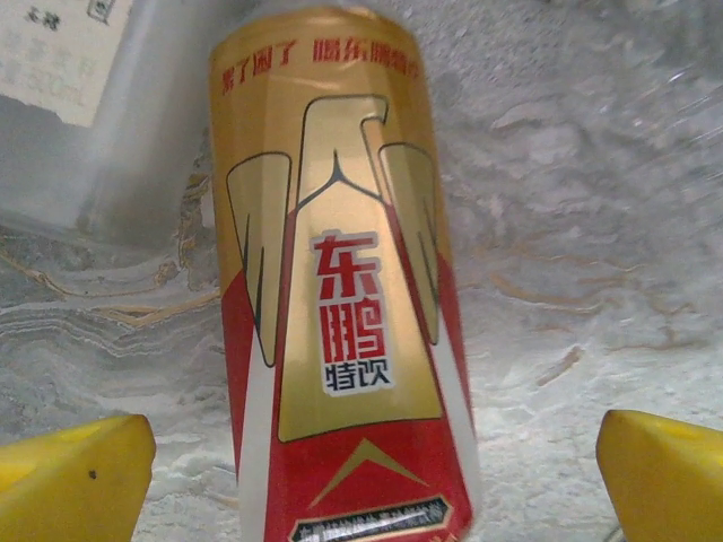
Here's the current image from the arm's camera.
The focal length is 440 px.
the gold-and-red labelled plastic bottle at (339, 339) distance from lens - 0.103 m
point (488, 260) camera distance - 0.178 m
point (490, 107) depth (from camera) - 0.178 m
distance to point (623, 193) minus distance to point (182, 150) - 0.058 m
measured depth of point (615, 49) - 0.186 m
